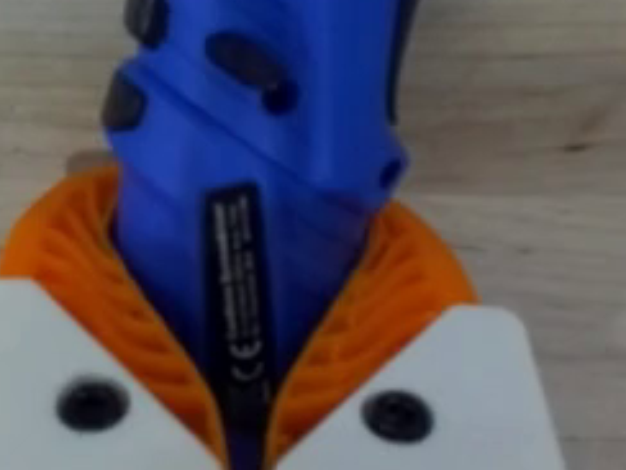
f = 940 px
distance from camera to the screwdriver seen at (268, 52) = 0.160 metres
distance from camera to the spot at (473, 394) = 0.133 metres
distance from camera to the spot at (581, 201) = 0.214 metres
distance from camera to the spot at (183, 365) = 0.144 metres
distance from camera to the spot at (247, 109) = 0.160 metres
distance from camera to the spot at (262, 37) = 0.160 metres
